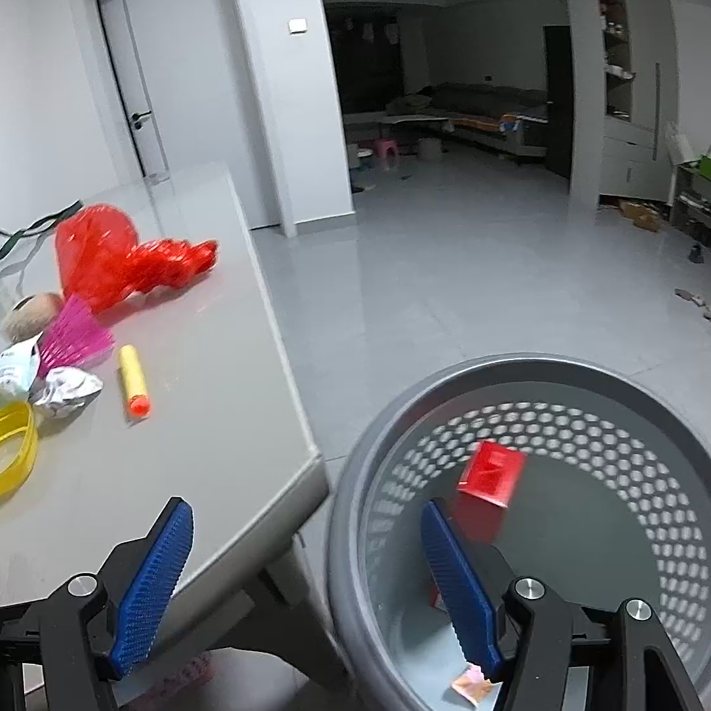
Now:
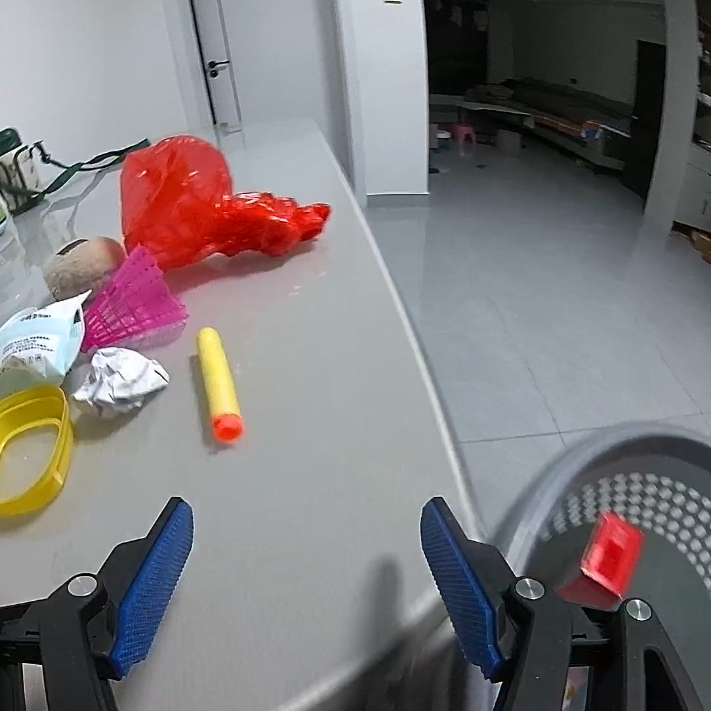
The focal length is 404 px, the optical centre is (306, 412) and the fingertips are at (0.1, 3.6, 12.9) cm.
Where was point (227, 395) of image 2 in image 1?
[139, 385]
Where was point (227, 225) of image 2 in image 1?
[137, 269]
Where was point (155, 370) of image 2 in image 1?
[92, 380]
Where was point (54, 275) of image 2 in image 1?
[13, 326]
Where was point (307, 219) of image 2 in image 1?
[199, 254]
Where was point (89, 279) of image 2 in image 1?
[40, 325]
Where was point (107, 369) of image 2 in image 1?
[57, 382]
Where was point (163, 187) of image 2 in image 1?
[85, 248]
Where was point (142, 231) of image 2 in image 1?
[75, 283]
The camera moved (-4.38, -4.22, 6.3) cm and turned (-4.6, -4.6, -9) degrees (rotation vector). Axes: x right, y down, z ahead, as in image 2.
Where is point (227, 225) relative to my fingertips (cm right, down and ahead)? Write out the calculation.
Same point in image 1: (137, 269)
Lens distortion: too large to triangulate
Depth ≈ 24.0 cm
Right of the camera ≈ -5.1 cm
Down from the camera ≈ -12.2 cm
Offset = (right, down, depth) - fingertips = (-5.1, -12.2, 24.0) - (0.1, 3.6, 12.9) = (-5.2, -15.8, 11.1) cm
Is that point where the fingertips would close? no
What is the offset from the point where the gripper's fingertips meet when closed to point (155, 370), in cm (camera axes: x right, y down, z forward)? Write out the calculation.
Same point in image 1: (92, 380)
Lens distortion: too large to triangulate
Depth ≈ 19.2 cm
Right of the camera ≈ -7.5 cm
Down from the camera ≈ -2.1 cm
Offset = (right, down, depth) - fingertips = (-7.5, -2.1, 19.2) - (0.1, 3.6, 12.9) = (-7.6, -5.7, 6.3) cm
Is that point where the fingertips would close? no
